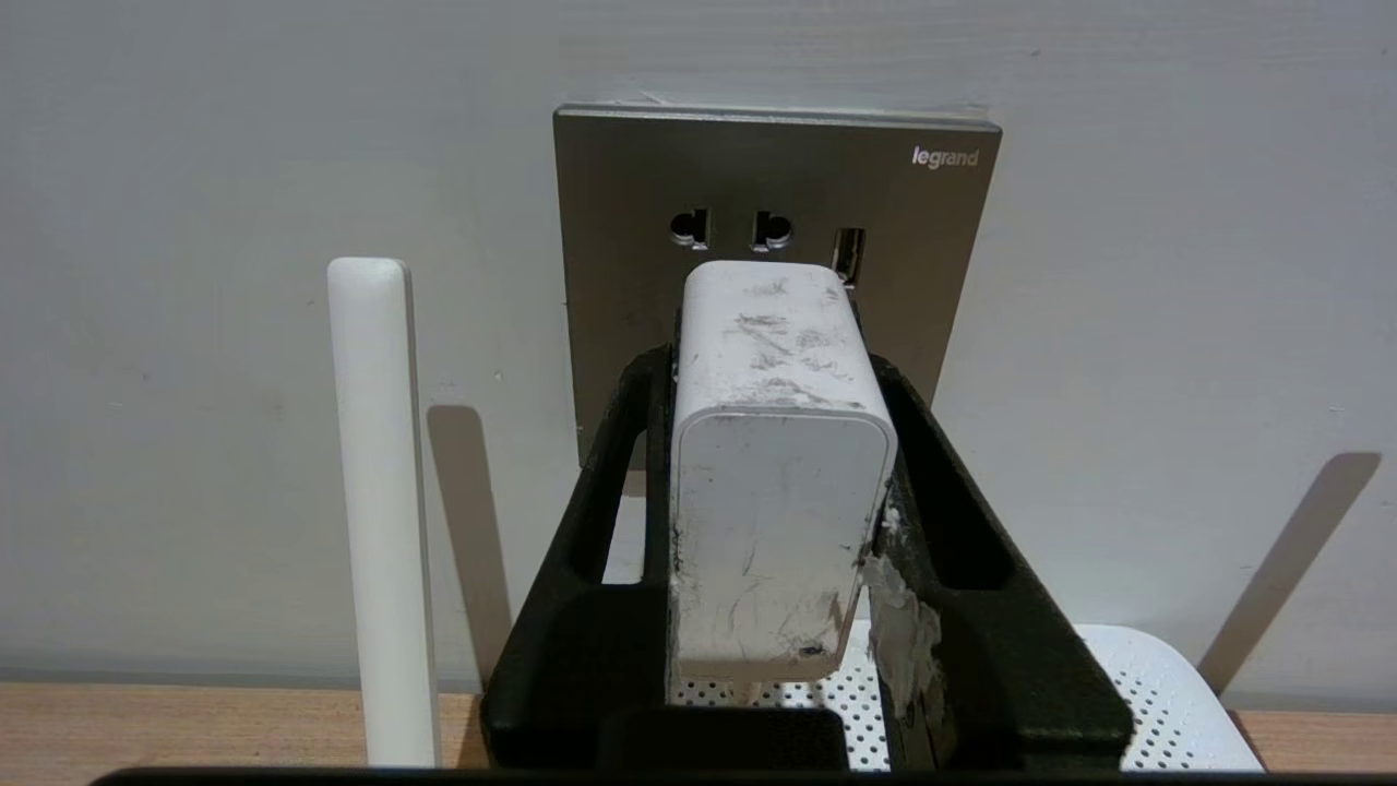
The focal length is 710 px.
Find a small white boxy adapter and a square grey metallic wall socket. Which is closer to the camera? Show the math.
Small white boxy adapter: at (776, 469), depth ≈ 9.5 cm
Square grey metallic wall socket: at (764, 195), depth ≈ 13.9 cm
Comparison: 9.5 < 13.9
Closer: small white boxy adapter
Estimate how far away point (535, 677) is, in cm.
7.1
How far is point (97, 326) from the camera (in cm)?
16.6
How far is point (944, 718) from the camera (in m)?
0.07
